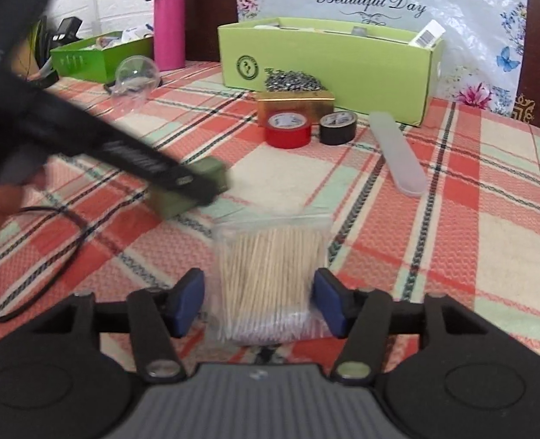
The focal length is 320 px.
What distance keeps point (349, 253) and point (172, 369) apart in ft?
0.493

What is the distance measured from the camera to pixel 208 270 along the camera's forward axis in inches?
7.27

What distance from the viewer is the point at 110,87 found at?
48.6cm

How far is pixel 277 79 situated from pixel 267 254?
271 millimetres

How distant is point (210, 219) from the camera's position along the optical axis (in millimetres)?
219

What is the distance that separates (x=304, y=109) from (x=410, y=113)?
0.118 m

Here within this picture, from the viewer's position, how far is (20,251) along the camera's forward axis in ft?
0.624

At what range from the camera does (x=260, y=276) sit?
5.61 inches

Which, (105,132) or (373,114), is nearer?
(105,132)

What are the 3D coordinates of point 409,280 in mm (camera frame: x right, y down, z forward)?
(80, 36, 173)

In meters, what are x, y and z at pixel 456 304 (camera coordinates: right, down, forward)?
(0.054, 0.026, 0.081)

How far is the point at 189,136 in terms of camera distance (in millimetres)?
324

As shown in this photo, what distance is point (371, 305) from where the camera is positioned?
0.086m

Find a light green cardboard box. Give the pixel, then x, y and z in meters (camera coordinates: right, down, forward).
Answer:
(327, 62), at (0.066, -0.176, 0.330)

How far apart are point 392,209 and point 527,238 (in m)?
0.116

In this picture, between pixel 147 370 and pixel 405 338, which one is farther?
pixel 405 338

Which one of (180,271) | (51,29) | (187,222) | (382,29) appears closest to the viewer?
(180,271)

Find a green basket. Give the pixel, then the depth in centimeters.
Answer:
(100,55), 49.0 centimeters

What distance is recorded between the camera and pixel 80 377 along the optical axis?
0.049 meters
